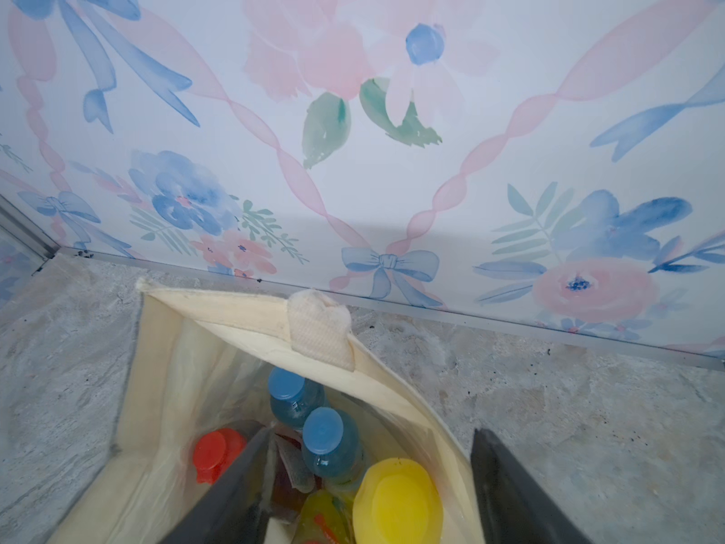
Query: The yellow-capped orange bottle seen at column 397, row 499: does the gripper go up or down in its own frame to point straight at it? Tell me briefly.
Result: Move down.
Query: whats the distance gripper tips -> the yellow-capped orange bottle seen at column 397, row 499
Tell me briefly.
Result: Looks like 3.2 inches.
